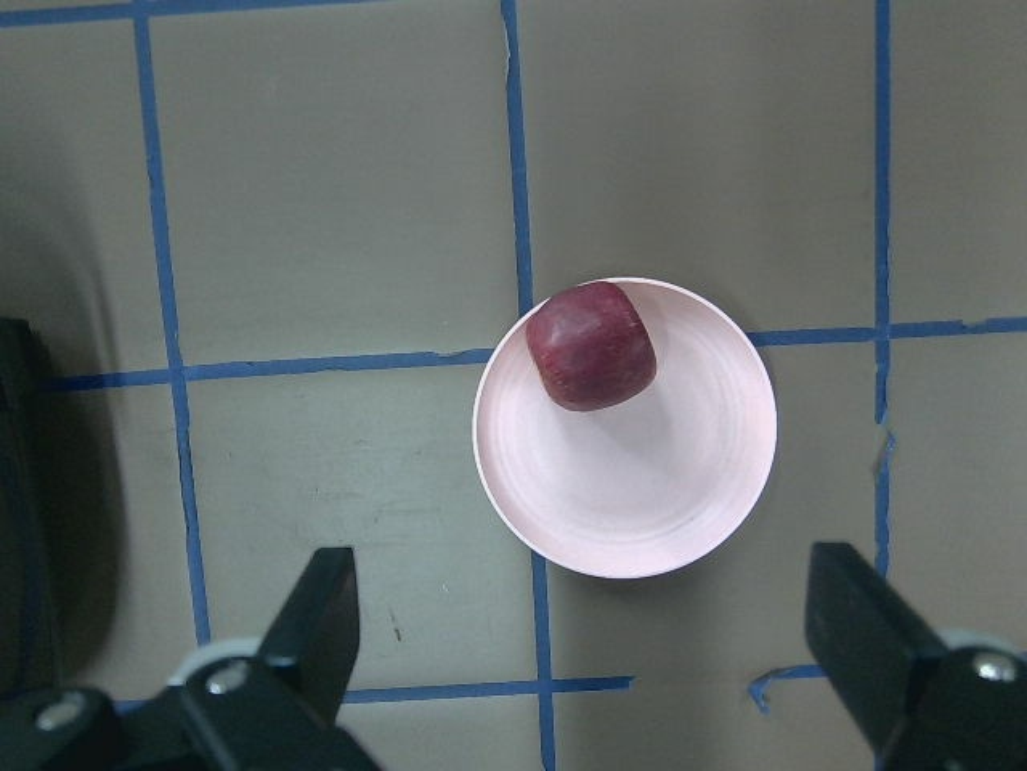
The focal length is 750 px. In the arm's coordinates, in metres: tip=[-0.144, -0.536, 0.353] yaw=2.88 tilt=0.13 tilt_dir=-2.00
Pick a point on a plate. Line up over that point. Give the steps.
Plate: pixel (626, 490)
Going straight down, the gripper lands at: (545, 398)
Offset right in the image ~ 0.055 m
Offset up in the image ~ -0.065 m
Image right, in the arm's axes = (cos(yaw), sin(yaw)) = (cos(2.88), sin(2.88)) = (-0.966, 0.259)
Image up, in the arm's axes = (-sin(yaw), cos(yaw)) = (-0.259, -0.966)
Move = offset right * image right + offset up * image up = 0.055 * (-0.966, 0.259) + (-0.065) * (-0.259, -0.966) = (-0.036, 0.077) m
New position = tip + move = (-0.144, -0.536) + (-0.036, 0.077) = (-0.180, -0.459) m
Distance to move = sqrt((-0.036)**2 + 0.077**2) = 0.085 m
Lined up before moving (within 0.02 m)? 0.085 >= 0.02, so no
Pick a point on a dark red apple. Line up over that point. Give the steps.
Dark red apple: pixel (589, 344)
Going straight down, the gripper lands at: (545, 398)
Offset right in the image ~ 0.024 m
Offset up in the image ~ 0.038 m
Image right, in the arm's axes = (cos(yaw), sin(yaw)) = (cos(2.88), sin(2.88)) = (-0.966, 0.259)
Image up, in the arm's axes = (-sin(yaw), cos(yaw)) = (-0.259, -0.966)
Move = offset right * image right + offset up * image up = 0.024 * (-0.966, 0.259) + 0.038 * (-0.259, -0.966) = (-0.033, -0.030) m
New position = tip + move = (-0.144, -0.536) + (-0.033, -0.030) = (-0.177, -0.566) m
Distance to move = sqrt((-0.033)**2 + (-0.030)**2) = 0.045 m
Lined up before moving (within 0.02 m)? 0.045 >= 0.02, so no
